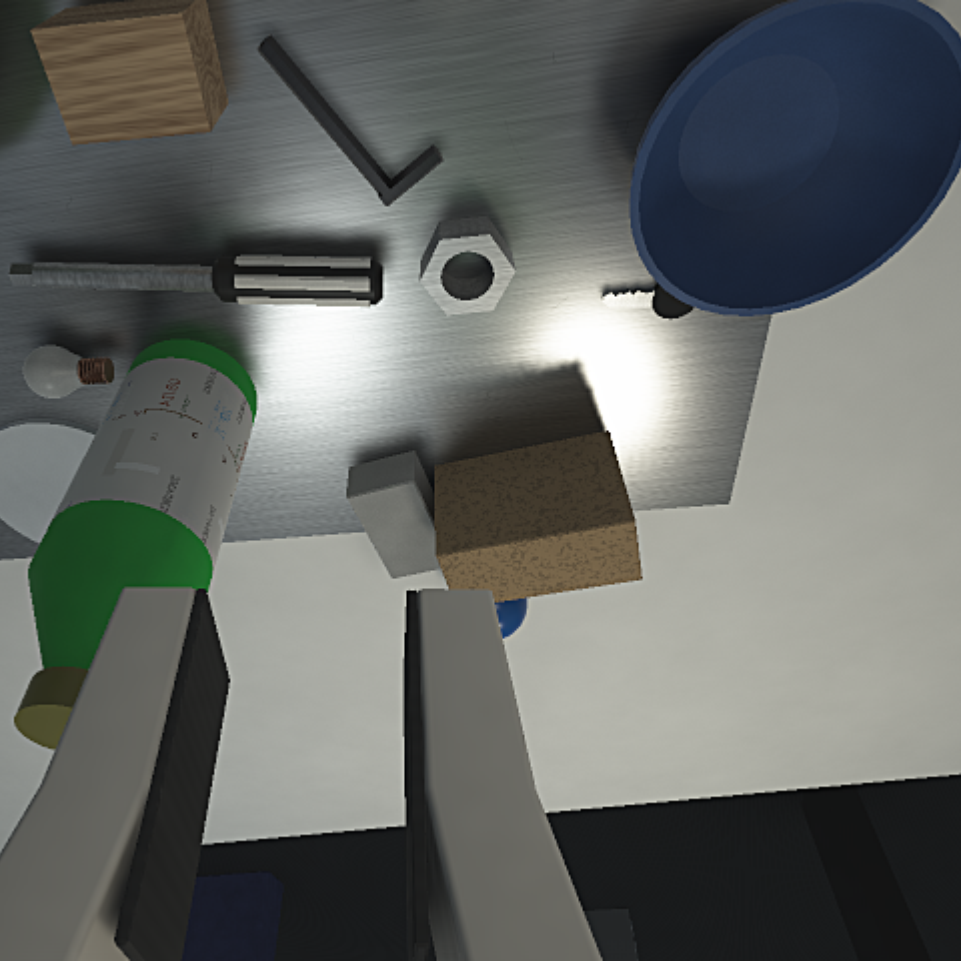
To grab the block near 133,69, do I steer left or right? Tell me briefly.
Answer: Left.
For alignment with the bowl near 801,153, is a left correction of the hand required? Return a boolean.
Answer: False
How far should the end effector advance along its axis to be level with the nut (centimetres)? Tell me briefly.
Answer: The nut: 21.1 centimetres.
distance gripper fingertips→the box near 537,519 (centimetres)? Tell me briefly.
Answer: Close to 23.9 centimetres.
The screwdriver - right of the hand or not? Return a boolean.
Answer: False
